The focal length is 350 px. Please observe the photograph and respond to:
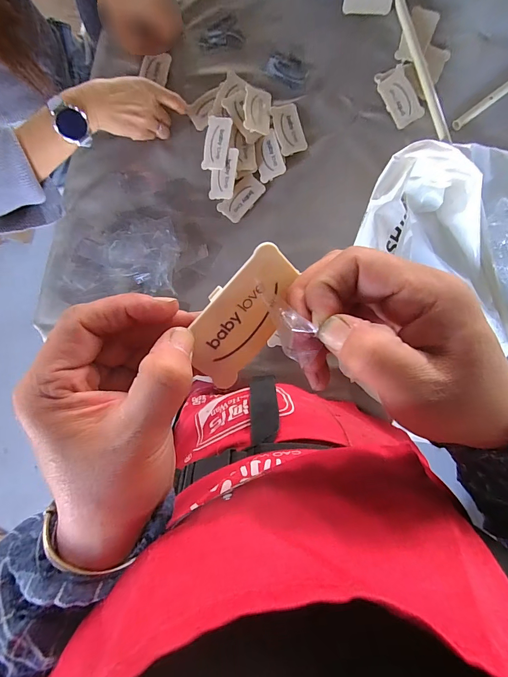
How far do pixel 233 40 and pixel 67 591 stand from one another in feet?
2.285

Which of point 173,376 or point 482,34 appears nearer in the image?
point 173,376

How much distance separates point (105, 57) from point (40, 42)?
0.204 metres

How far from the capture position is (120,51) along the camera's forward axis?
0.528 m

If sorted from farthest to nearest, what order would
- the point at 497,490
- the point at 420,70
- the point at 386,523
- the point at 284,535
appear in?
1. the point at 420,70
2. the point at 497,490
3. the point at 386,523
4. the point at 284,535

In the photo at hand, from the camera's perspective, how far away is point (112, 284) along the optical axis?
1.801 ft

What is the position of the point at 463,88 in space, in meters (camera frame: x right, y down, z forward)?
(0.315, -0.375, 0.522)

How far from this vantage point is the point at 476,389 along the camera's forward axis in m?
0.152

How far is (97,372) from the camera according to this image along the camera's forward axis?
0.585ft

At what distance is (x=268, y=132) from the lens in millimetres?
531

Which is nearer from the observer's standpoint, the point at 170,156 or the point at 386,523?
the point at 386,523

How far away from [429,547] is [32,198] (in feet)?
1.929

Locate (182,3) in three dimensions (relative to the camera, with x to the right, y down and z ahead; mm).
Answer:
(-108, -508, 526)

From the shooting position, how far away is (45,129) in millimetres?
455

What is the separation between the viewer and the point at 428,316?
14.9 cm

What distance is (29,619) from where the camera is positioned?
17.2 cm

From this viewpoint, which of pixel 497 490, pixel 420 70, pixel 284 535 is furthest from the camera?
pixel 420 70

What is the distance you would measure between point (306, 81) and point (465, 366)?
1.822 ft

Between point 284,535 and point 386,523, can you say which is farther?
point 386,523

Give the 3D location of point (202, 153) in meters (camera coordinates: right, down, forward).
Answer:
(-0.081, -0.291, 0.544)

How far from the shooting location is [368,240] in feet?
1.466

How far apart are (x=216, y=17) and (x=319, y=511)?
0.690 m

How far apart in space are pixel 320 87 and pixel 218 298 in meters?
0.532
